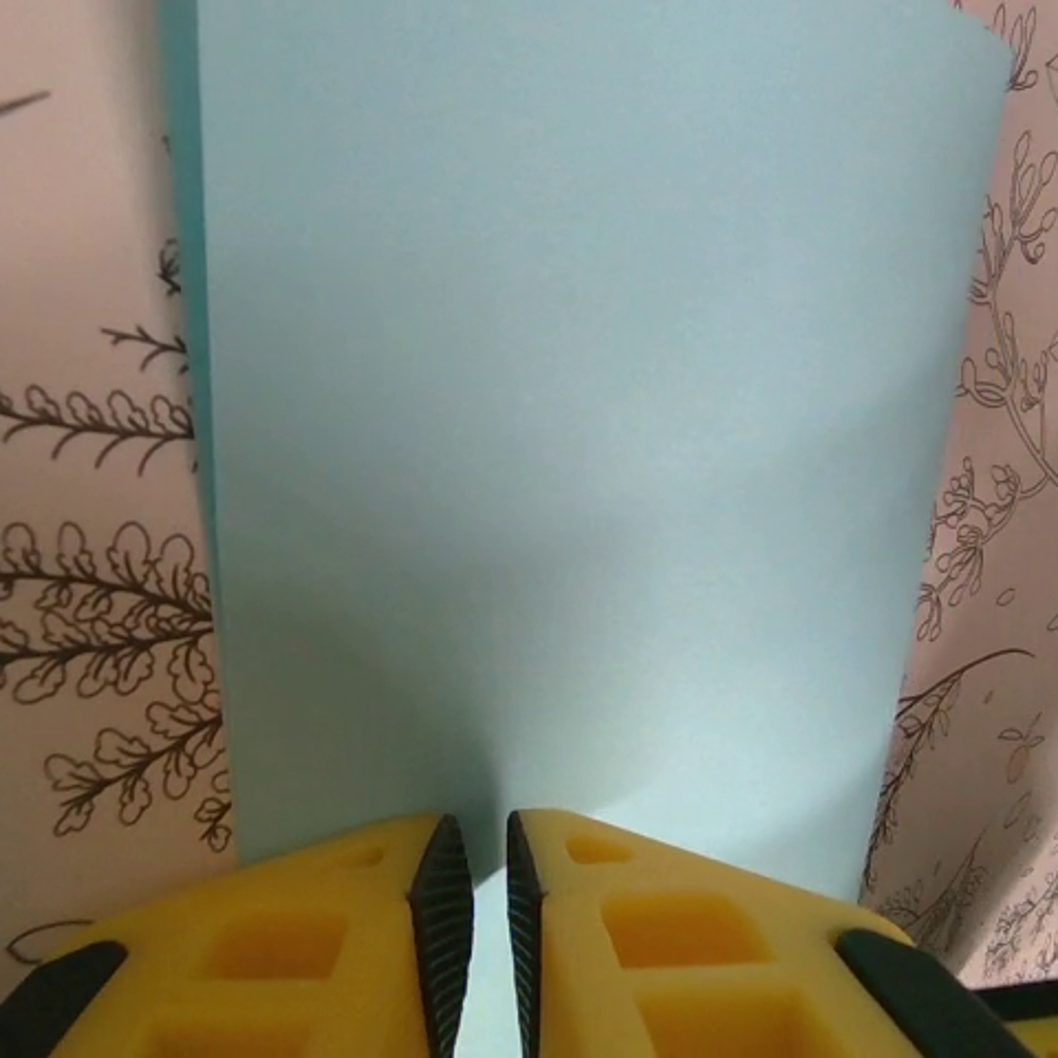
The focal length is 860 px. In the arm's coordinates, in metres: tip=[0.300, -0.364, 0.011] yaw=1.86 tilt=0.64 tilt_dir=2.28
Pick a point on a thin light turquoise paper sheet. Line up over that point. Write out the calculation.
Thin light turquoise paper sheet: pixel (565, 441)
Going straight down, the gripper lands at: (467, 836)
Error right in the picture: about 0.014 m
Error up in the picture: about 0.043 m
Picture right, in the arm's axes = (cos(yaw), sin(yaw)) = (cos(1.86), sin(1.86)) = (-0.285, 0.958)
Picture up, in the arm's axes = (-sin(yaw), cos(yaw)) = (-0.958, -0.285)
Move = error right * picture right + error up * picture up = 0.014 * (-0.285, 0.958) + 0.043 * (-0.958, -0.285) = (-0.045, 0.001) m
Goal = tip + move = (0.300, -0.364) + (-0.045, 0.001) = (0.255, -0.363) m
Length of the move = sqrt((-0.045)^2 + 0.001^2) = 0.045 m
Lined up to begin with (within 0.02 m)? 0.045 >= 0.02, so no
